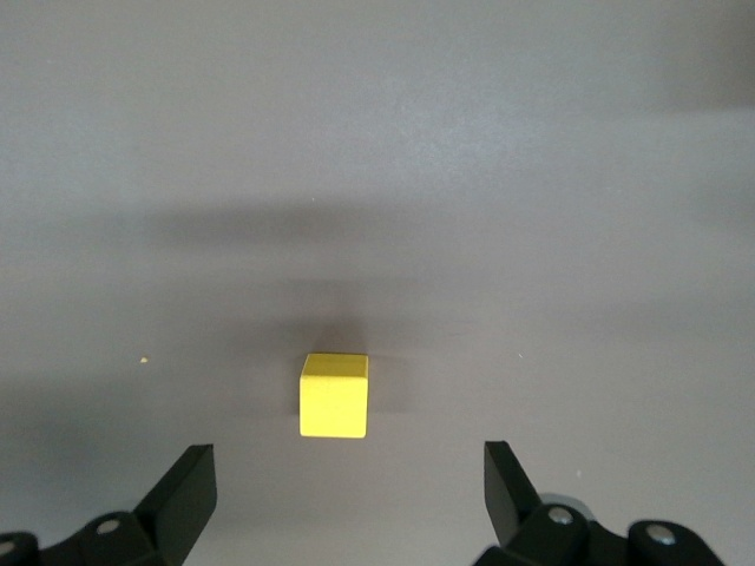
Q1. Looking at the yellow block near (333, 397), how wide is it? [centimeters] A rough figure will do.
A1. 5 centimeters

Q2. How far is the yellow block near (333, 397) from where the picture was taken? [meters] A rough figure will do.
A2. 0.33 meters

